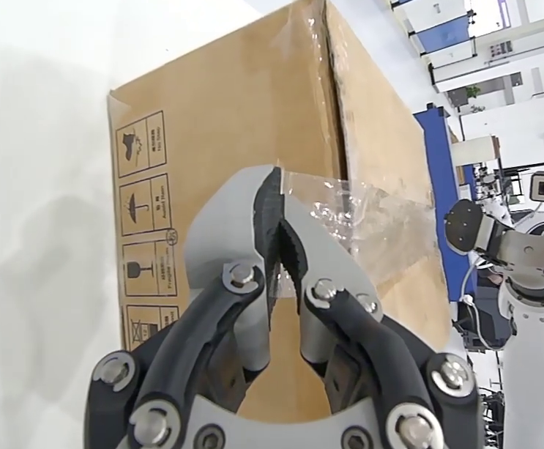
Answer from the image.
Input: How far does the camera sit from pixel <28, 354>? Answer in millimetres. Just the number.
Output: 185
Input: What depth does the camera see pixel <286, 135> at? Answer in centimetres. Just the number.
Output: 16.4
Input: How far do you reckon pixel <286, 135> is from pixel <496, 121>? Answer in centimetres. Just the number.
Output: 810.2
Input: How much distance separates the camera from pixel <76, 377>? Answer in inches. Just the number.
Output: 8.1
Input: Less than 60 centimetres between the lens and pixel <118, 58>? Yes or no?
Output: yes
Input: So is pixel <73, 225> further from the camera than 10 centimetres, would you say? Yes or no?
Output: yes
